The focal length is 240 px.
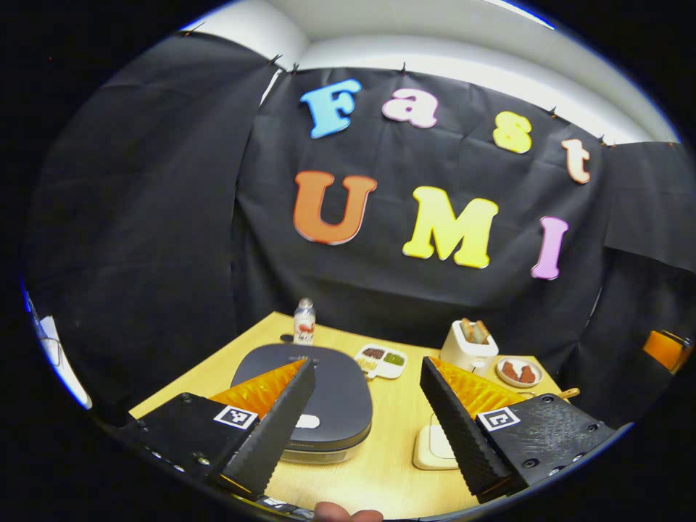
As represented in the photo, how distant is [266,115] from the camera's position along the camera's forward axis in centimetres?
82.6

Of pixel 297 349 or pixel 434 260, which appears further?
pixel 434 260

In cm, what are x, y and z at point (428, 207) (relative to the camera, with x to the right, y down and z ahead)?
(29.4, -22.8, 80.3)

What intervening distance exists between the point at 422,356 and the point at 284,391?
706 mm

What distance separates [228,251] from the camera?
90.8 centimetres

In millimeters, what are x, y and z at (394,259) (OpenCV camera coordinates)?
(170, -5, 845)

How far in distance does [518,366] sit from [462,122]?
109.9cm

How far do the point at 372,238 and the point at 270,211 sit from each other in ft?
1.43

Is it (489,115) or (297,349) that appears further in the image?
(489,115)

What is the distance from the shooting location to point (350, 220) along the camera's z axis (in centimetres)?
85.9

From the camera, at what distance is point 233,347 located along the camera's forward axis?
0.58 meters

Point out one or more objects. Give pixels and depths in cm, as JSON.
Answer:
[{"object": "lidded rice cooker", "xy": [333, 396], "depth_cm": 27.9}]

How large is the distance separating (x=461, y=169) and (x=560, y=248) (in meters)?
0.56

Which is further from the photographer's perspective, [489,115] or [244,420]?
[489,115]

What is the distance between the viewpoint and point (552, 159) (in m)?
0.61

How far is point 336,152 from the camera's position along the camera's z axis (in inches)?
33.27

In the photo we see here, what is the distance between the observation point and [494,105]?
645mm

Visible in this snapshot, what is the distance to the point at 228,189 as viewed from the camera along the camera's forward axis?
2.719 ft
